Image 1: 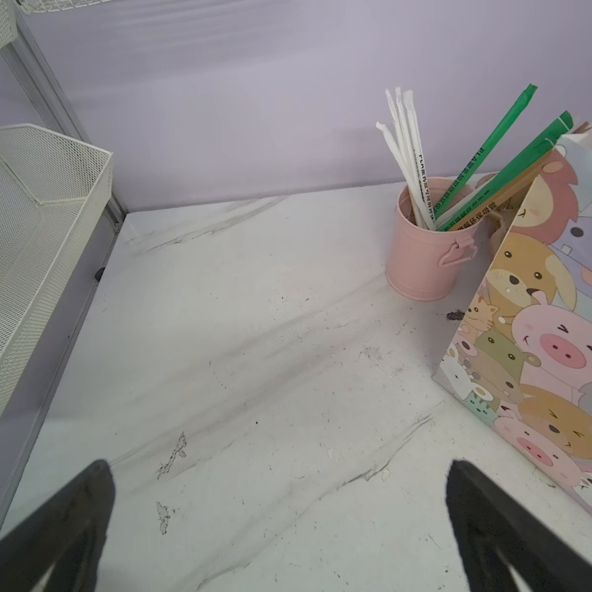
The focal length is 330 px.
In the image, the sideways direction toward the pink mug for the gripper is right.
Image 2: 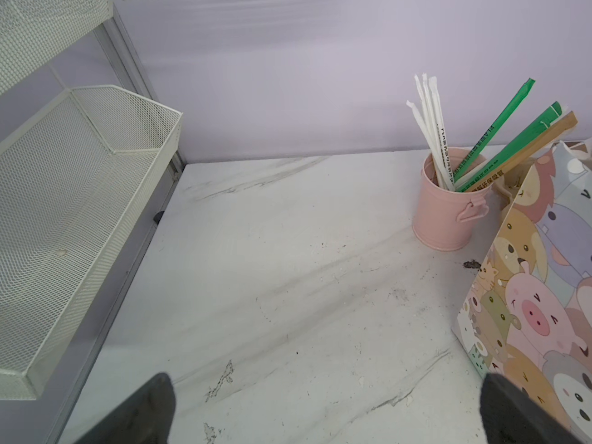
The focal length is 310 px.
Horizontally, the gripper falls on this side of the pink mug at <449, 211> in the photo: left
